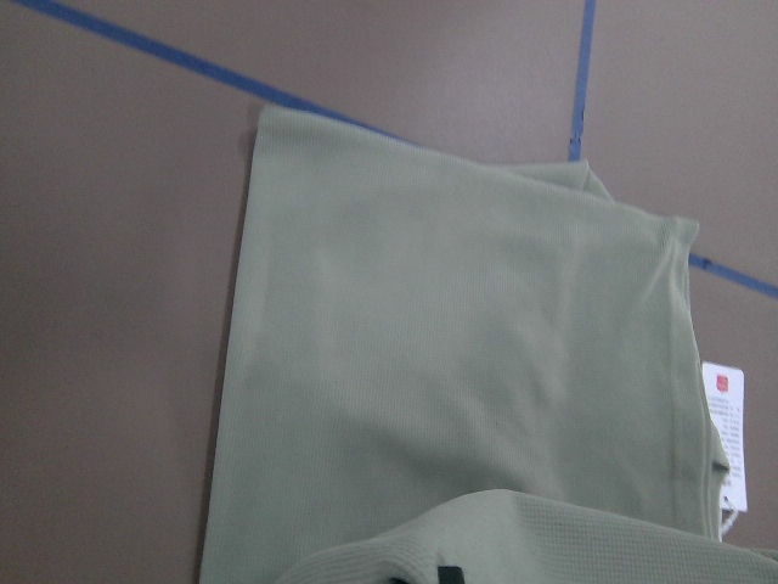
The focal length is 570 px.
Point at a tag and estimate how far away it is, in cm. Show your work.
Pixel: (725, 383)
Opposite edges: (722, 365), (727, 509)
Size in pixels = √((727 − 722)² + (509 − 365)²) = 144 px
True size ≈ 10.4 cm
Distance from the camera = focal length × true size / size in pixels = 570 × 10.4 / 144 = 41.2 cm
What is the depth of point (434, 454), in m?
0.336
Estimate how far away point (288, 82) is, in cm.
36.4
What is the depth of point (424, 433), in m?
0.337
